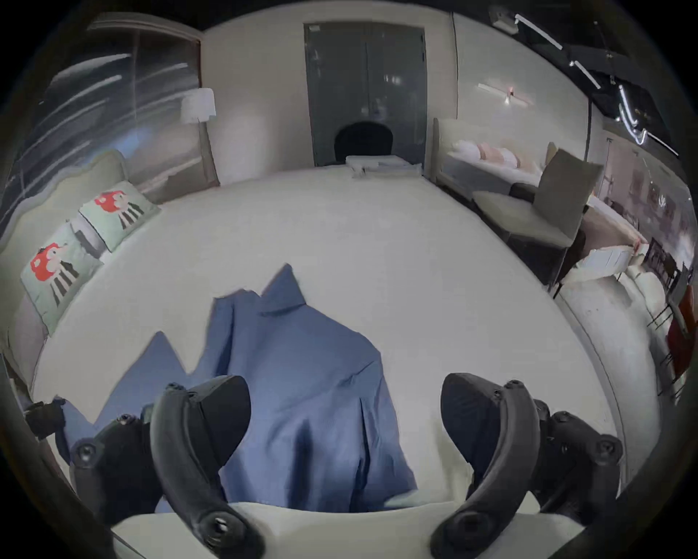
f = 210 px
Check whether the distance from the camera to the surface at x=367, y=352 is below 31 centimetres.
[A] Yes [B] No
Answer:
A
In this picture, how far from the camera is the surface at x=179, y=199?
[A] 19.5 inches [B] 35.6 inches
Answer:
B
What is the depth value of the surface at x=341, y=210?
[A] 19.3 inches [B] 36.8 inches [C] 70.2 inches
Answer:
A
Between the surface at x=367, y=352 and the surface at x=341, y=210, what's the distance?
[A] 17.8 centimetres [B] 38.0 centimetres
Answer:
B
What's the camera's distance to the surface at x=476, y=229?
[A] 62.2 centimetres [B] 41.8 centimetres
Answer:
B
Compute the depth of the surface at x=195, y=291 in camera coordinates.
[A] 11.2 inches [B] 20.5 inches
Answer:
A
